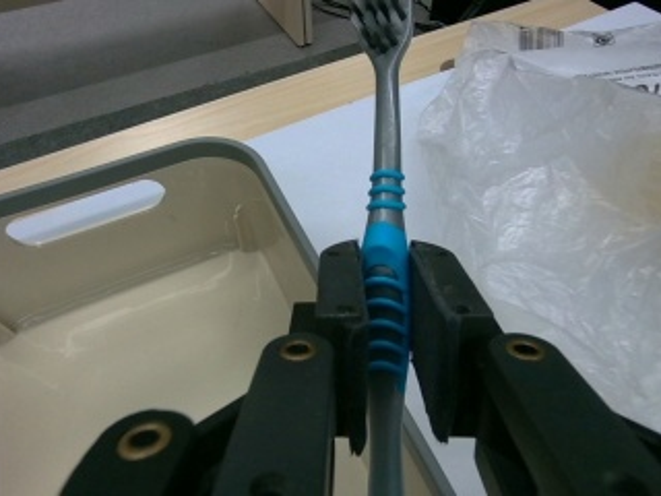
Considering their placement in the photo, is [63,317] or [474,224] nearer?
[474,224]

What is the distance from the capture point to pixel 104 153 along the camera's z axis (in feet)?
1.37

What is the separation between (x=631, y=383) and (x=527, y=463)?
0.739ft

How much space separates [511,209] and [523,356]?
211 millimetres

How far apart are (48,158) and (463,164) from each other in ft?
1.22

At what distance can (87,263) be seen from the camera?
0.913ft

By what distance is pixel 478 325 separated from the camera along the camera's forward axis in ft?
0.25

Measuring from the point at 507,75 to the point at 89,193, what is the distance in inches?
10.89

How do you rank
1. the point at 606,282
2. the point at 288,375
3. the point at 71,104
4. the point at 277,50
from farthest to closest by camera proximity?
1. the point at 277,50
2. the point at 71,104
3. the point at 606,282
4. the point at 288,375

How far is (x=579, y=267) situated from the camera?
239 mm

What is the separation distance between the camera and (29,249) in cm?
25.6

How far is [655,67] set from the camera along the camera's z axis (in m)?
0.34

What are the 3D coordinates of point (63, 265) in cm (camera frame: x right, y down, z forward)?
(-15.9, 1.1, 27.1)

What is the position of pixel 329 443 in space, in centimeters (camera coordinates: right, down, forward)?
(0.0, 2.4, 5.5)

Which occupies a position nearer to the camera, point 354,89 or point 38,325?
point 38,325

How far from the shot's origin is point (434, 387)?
0.265ft

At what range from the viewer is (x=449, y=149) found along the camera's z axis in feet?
1.02

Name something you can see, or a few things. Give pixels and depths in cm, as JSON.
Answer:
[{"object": "toothbrush", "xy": [385, 300], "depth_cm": 9.9}]
